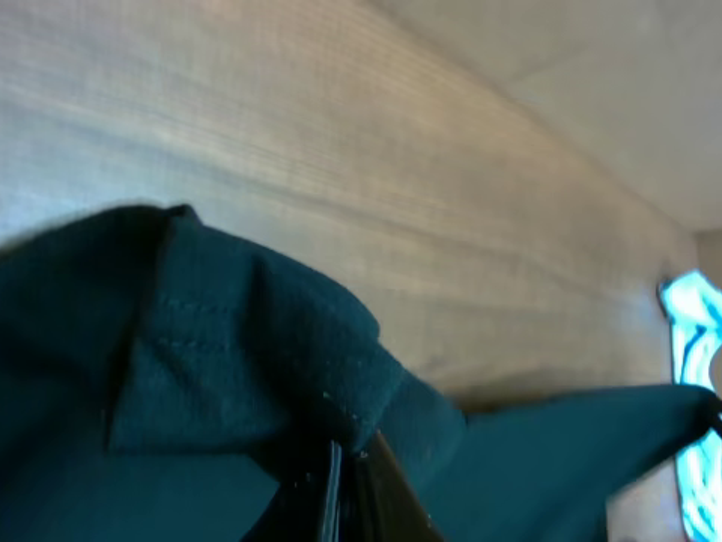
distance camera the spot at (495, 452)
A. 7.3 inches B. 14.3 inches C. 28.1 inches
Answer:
B. 14.3 inches
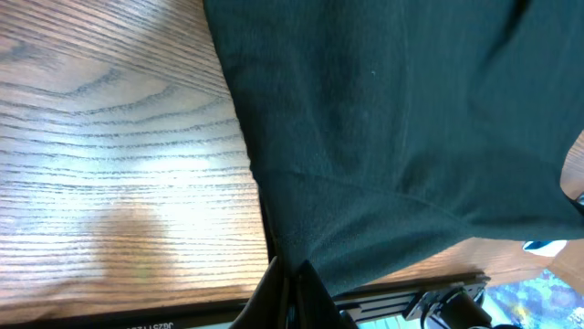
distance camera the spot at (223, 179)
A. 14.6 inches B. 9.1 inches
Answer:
B. 9.1 inches
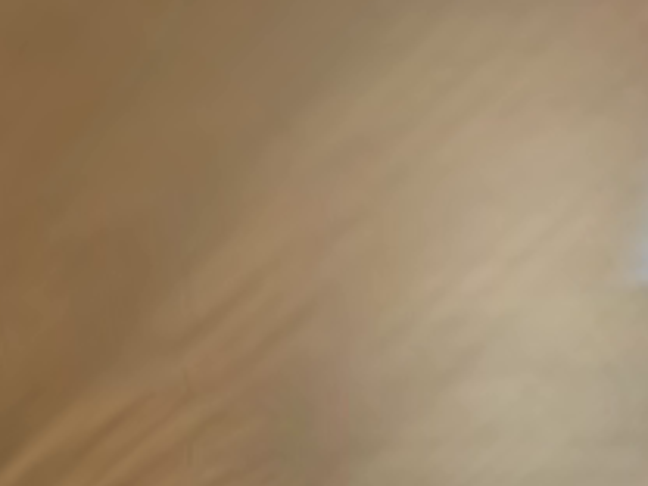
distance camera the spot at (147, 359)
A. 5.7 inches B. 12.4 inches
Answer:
B. 12.4 inches
